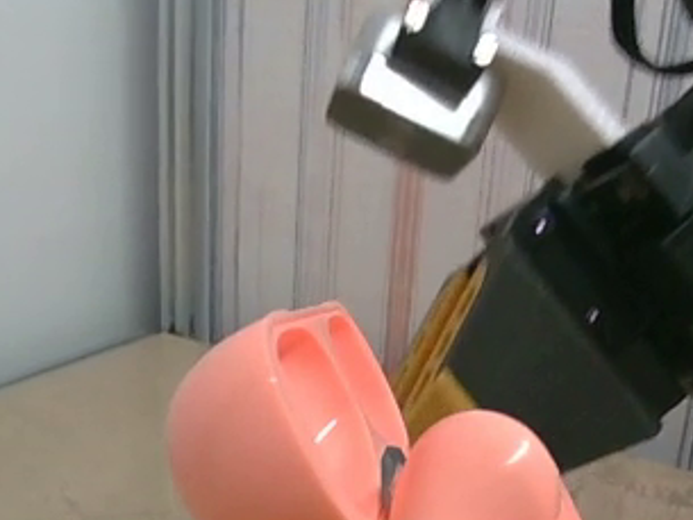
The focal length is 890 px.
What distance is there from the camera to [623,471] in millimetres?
670

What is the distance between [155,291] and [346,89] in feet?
2.81

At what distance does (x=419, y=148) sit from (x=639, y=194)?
0.203 ft

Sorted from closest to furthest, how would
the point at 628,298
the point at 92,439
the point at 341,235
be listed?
the point at 628,298 → the point at 92,439 → the point at 341,235

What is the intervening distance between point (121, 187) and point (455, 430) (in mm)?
938

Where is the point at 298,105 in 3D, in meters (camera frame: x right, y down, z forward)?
(-0.043, -0.148, 0.885)

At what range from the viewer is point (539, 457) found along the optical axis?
74mm

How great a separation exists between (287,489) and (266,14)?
2.797 ft

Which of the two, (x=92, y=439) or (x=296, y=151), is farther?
(x=296, y=151)

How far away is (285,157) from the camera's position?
0.90m

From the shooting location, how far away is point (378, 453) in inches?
3.43

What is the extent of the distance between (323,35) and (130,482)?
0.45 metres

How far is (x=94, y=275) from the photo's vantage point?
96.9cm

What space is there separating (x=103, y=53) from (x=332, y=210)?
27.3cm

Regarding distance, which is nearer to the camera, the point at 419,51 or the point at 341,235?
the point at 419,51

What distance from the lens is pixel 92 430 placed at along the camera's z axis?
709 millimetres

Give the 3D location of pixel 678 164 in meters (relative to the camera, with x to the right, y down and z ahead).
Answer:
(0.075, -0.022, 0.195)

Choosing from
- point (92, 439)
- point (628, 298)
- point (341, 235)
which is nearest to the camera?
point (628, 298)

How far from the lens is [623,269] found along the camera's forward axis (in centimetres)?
21.1

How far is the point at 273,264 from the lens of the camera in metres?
0.93

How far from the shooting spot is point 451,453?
0.244 ft

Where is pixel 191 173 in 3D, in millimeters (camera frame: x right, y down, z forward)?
(-155, -87, 951)
